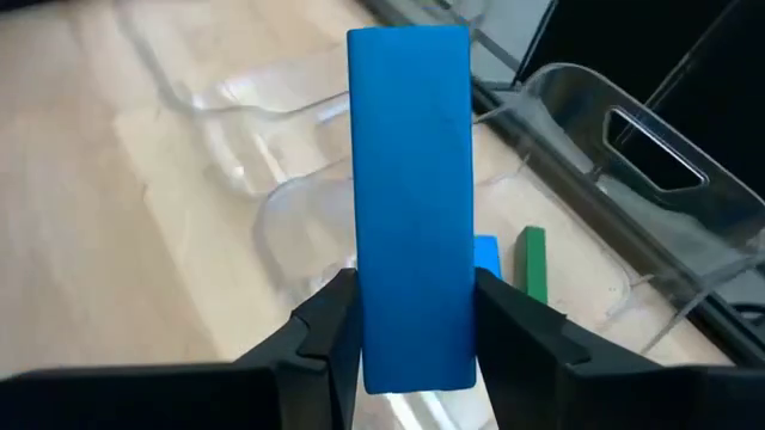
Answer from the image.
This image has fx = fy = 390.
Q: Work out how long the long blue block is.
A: 3.5 inches
